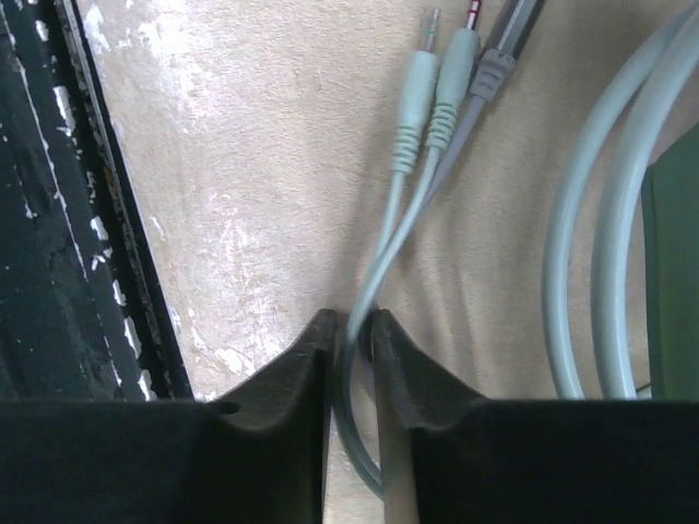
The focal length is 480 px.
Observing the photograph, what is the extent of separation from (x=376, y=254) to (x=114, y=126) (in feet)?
0.288

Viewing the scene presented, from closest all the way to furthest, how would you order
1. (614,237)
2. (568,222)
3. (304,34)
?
(614,237) → (568,222) → (304,34)

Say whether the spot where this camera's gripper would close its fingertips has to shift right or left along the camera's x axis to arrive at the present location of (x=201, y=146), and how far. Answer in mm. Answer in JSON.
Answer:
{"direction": "left", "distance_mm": 46}

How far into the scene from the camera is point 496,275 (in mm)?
150

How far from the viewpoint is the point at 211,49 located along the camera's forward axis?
13.9 cm

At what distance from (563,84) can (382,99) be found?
53 millimetres

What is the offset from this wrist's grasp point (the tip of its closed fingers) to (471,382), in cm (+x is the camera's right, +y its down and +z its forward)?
(4.0, 2.3, 0.8)

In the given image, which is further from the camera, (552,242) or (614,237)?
(552,242)

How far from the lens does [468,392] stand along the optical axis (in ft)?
0.270

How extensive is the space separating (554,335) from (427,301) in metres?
0.041

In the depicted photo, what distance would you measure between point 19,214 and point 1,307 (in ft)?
0.101

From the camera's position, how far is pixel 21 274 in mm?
149

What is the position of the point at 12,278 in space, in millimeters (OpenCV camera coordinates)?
(-105, 5, 149)

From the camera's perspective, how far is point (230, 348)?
0.514ft

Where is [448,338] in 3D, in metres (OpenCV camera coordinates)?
(0.032, 0.025, 0.154)

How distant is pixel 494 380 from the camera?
0.514 ft

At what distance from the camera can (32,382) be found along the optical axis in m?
0.155

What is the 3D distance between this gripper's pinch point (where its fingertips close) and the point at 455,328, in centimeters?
3.4

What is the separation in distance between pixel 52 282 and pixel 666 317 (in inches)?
6.72

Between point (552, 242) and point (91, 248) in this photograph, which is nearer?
point (552, 242)

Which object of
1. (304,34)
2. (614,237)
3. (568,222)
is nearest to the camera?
(614,237)

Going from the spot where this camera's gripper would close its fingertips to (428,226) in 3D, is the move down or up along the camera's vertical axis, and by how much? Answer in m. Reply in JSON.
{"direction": "up", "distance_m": 0.029}

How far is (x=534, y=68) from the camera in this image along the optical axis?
138mm

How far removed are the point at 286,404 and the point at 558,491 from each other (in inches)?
2.02

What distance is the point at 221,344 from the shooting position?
15.6cm

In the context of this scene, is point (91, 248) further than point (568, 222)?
Yes

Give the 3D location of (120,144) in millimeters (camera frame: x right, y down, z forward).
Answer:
(-69, -36, 145)
